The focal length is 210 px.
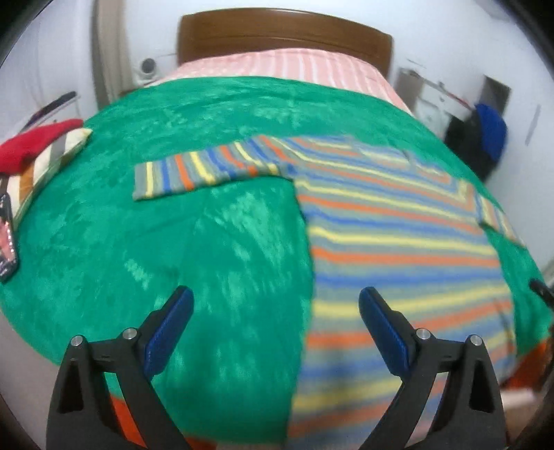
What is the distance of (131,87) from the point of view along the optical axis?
1.32 m

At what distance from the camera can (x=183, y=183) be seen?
0.789ft

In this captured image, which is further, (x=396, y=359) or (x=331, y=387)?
(x=331, y=387)

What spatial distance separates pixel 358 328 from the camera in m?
0.15

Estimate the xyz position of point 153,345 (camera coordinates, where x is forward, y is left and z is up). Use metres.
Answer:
(0.061, 0.045, -0.044)

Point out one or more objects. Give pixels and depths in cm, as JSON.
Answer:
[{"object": "striped sweater", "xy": [398, 242], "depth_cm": 21.2}, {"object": "green blanket", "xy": [208, 260], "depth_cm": 18.0}]

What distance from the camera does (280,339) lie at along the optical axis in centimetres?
14.2

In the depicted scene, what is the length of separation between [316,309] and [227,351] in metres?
0.07

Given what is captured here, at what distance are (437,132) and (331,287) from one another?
1902mm

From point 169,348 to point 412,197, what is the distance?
0.35 meters

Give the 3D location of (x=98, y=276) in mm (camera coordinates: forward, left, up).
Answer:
(148, 168, -47)

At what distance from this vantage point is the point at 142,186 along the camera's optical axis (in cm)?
23.3

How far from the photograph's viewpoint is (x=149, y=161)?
27.7cm

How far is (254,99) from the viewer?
0.54 meters

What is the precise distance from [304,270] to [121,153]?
1.205ft

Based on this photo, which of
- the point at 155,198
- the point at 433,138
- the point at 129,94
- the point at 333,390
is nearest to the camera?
the point at 333,390

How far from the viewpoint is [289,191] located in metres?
0.25

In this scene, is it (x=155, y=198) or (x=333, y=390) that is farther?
(x=155, y=198)
